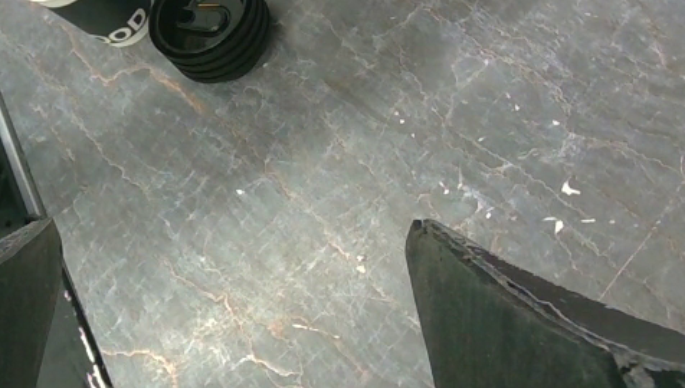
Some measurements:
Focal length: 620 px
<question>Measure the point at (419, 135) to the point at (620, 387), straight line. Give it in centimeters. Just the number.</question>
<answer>39.1</answer>
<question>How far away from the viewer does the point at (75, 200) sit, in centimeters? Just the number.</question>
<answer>50.8</answer>
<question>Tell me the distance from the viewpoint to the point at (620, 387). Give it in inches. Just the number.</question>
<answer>2.9</answer>
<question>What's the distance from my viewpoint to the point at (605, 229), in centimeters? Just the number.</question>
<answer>41.9</answer>
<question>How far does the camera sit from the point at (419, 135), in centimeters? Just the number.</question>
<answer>45.9</answer>
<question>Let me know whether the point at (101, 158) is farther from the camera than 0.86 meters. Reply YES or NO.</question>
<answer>NO.</answer>
